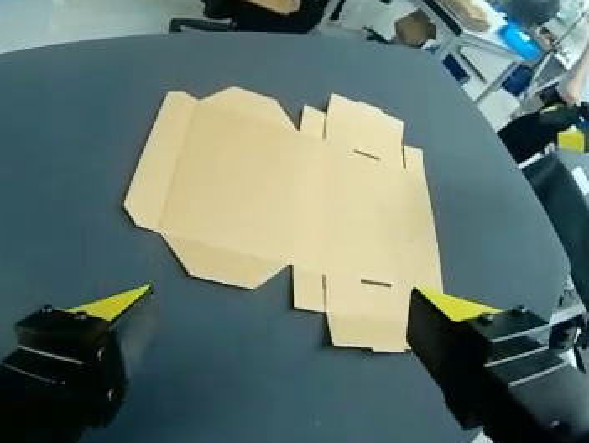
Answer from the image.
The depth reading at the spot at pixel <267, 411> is 0.29 m.
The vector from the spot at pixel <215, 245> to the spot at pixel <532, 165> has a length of 1.20 m.
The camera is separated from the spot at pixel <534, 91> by 3.11 m.
